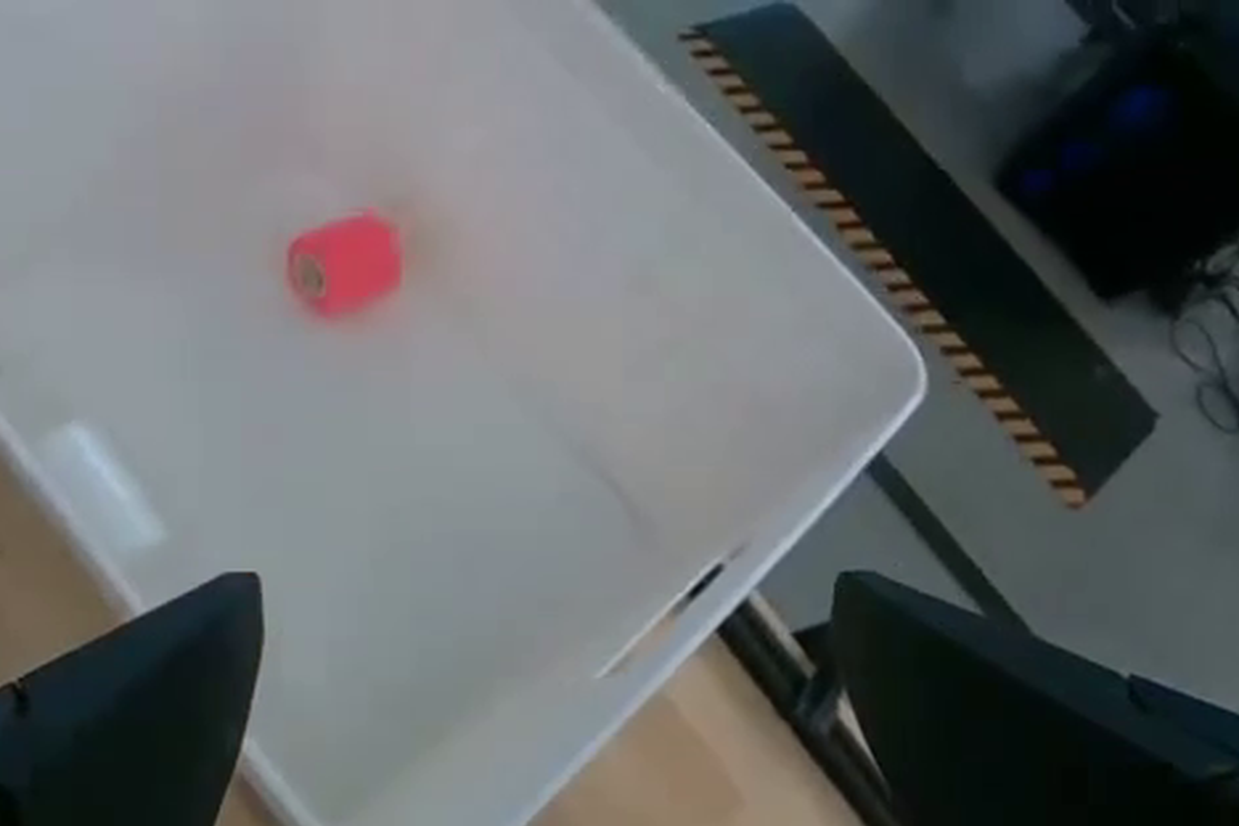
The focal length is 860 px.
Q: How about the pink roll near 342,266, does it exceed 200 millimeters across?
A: no
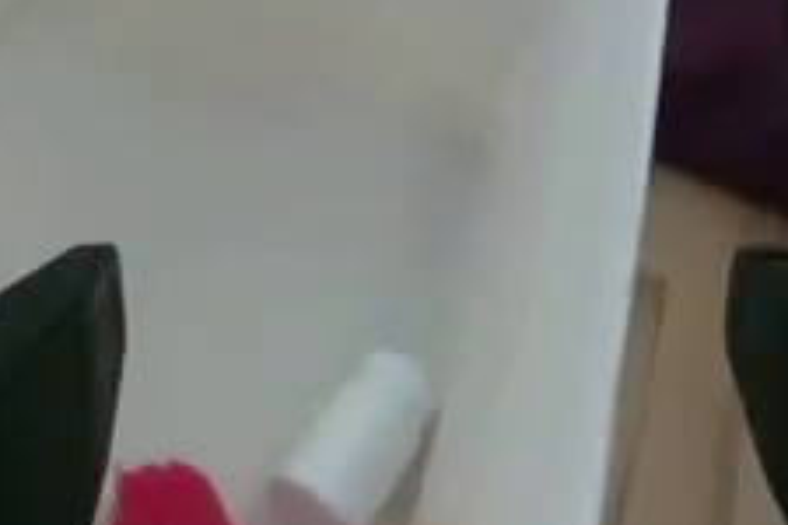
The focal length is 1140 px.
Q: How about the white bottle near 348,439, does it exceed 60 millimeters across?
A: no
